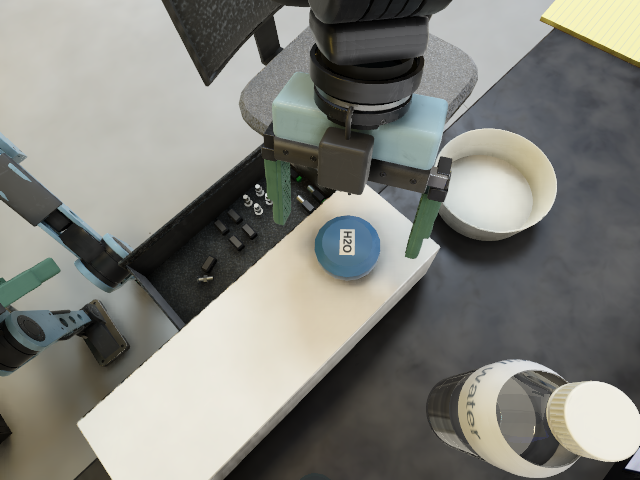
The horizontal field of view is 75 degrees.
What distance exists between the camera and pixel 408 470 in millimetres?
422

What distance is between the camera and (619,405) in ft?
0.625

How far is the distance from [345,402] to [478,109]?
16.81 inches

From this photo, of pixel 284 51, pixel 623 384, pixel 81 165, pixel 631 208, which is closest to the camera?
pixel 623 384

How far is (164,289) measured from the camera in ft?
2.755

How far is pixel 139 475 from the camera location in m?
0.356

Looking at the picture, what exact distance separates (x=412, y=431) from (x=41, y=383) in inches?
47.75

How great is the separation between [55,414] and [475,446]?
128.4 centimetres

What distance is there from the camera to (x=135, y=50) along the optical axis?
1678 mm

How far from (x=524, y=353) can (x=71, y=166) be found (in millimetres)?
1568

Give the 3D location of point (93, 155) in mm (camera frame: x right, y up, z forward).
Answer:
(-818, 305, 1499)

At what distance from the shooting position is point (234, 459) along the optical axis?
0.379 metres

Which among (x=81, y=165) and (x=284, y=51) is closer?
(x=284, y=51)

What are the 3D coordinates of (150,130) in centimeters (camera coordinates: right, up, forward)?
(-62.2, 40.2, 152.3)

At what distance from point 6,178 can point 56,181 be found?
2.689 feet

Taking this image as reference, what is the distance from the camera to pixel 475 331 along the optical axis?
1.537 ft

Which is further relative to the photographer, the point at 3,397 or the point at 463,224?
the point at 3,397

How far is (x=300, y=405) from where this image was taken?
45.2 centimetres

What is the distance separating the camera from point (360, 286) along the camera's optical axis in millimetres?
404

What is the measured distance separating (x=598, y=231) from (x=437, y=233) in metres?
0.191

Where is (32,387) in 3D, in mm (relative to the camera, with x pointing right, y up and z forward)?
(-836, -429, 1207)

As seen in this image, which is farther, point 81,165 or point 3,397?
point 81,165

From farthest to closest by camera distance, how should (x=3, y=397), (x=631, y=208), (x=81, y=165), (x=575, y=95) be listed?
1. (x=81, y=165)
2. (x=3, y=397)
3. (x=575, y=95)
4. (x=631, y=208)
